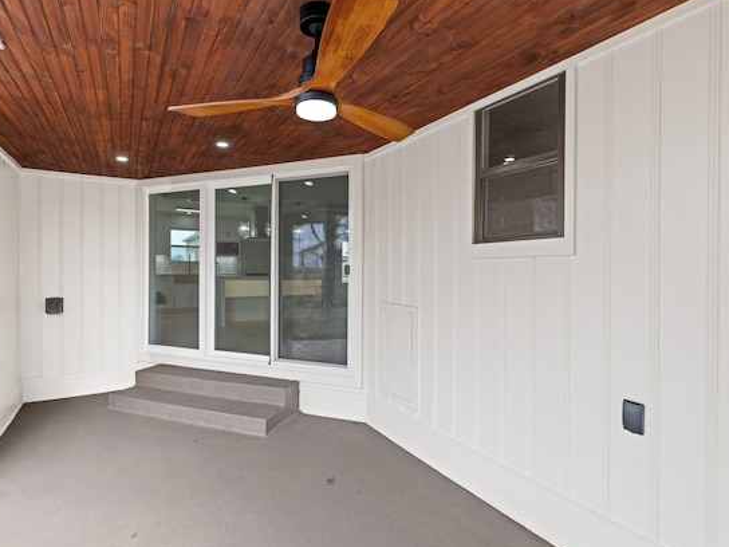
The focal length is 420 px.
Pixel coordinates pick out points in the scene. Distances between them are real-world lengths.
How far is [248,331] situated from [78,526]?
7.55ft

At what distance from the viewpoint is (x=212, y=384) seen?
4006 mm

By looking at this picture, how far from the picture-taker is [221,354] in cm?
438

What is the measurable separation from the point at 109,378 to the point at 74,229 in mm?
1668

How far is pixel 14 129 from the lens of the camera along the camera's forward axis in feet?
9.50

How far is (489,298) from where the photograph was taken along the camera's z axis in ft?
8.52

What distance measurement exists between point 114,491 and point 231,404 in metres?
1.30

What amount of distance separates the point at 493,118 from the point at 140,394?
393 cm

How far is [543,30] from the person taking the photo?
6.06 ft

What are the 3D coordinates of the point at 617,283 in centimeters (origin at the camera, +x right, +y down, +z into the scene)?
(114, 5, 196)

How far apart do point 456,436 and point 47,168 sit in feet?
14.9

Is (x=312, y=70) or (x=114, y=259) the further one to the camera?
(x=114, y=259)

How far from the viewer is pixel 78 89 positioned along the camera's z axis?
229cm

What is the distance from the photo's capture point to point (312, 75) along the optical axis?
1656 mm

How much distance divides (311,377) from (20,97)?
3.03 metres

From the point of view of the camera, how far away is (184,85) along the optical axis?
2238mm

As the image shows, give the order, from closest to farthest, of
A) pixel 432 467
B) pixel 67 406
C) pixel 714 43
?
pixel 714 43, pixel 432 467, pixel 67 406

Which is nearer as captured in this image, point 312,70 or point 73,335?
point 312,70

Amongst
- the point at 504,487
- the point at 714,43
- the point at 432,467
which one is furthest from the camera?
the point at 432,467

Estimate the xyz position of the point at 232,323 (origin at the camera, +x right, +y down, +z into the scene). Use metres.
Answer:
(-1.42, 0.54, 4.40)

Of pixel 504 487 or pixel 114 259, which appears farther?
pixel 114 259

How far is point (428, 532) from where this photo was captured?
227 centimetres

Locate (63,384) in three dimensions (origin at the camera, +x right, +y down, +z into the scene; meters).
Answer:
(-3.19, 1.17, 4.26)
